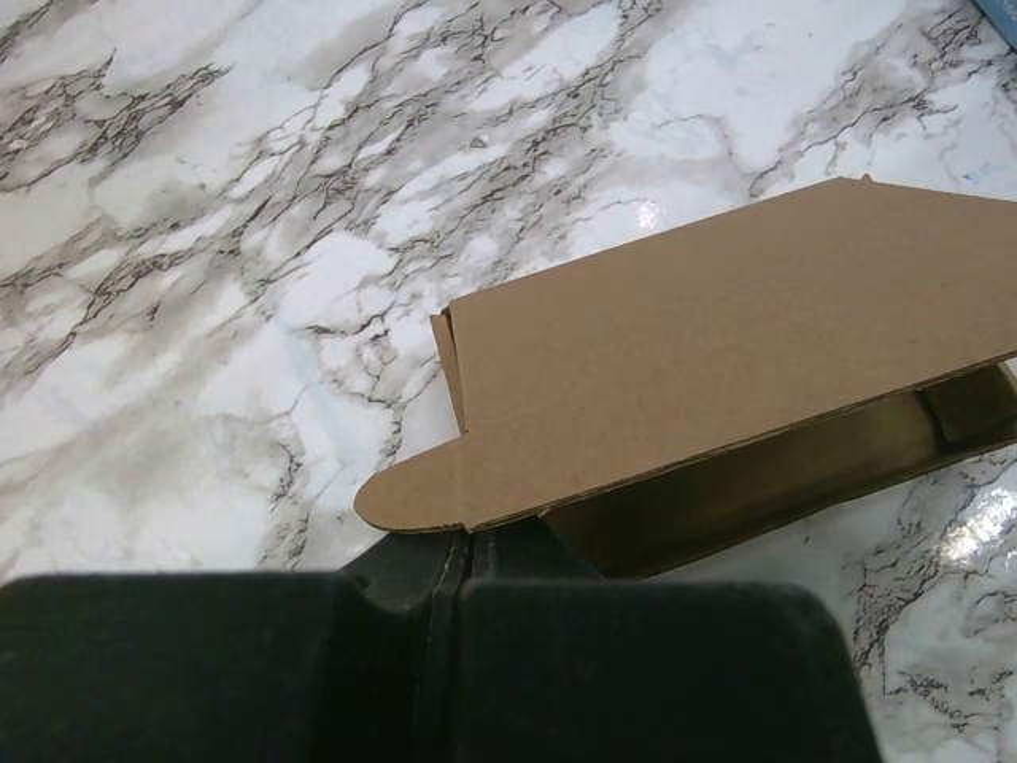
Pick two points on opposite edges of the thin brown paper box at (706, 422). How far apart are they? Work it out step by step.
Physical size: about 8.8 cm
Edges: (648, 239), (744, 537)
Size in the image = sqrt((744 - 648)^2 + (537 - 239)^2) = 313 px
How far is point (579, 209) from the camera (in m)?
0.217
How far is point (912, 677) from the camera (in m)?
0.158
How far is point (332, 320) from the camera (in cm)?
21.2
